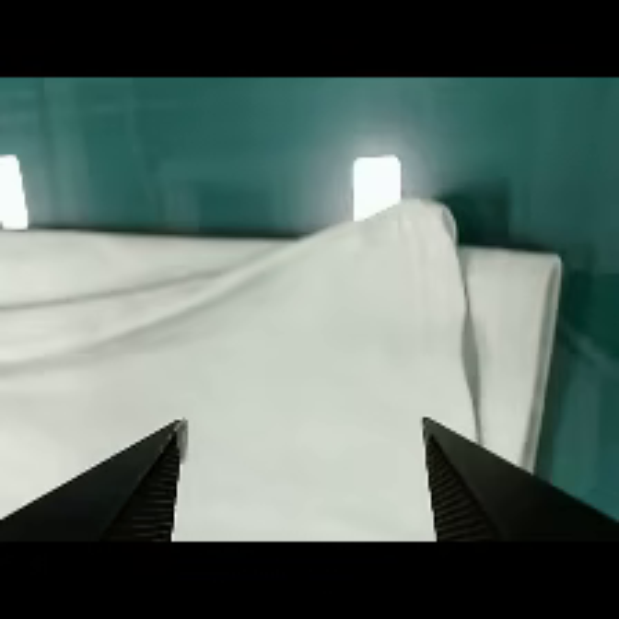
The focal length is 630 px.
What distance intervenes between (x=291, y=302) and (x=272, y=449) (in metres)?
0.07

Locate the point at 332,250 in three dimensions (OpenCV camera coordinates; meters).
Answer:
(0.026, -0.037, 0.252)

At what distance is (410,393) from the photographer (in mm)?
252

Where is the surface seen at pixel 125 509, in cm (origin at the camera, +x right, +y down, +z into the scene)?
(-2.8, 3.3, 12.6)

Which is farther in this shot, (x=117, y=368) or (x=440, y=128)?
(x=117, y=368)

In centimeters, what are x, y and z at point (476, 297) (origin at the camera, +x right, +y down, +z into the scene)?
(7.6, -1.7, 23.2)

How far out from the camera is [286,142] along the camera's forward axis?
0.833ft

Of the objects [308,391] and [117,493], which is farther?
[308,391]

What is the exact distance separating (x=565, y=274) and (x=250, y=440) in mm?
152

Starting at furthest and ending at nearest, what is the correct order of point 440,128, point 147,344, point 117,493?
point 147,344, point 440,128, point 117,493

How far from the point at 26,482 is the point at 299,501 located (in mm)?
186

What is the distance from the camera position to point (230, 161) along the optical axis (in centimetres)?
26.7

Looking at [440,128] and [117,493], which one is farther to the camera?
[440,128]

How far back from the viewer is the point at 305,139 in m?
0.25

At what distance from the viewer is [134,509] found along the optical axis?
5.17 inches

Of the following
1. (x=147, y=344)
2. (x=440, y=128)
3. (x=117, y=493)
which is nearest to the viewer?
(x=117, y=493)

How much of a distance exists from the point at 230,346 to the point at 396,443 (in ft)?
0.28

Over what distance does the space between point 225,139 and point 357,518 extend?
0.17 metres

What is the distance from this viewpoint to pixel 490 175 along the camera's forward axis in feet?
0.72

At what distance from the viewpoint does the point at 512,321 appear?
0.23 meters

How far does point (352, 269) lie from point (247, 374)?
0.07 metres

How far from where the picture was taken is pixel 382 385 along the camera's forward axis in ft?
0.84

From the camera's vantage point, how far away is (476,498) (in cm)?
13.9
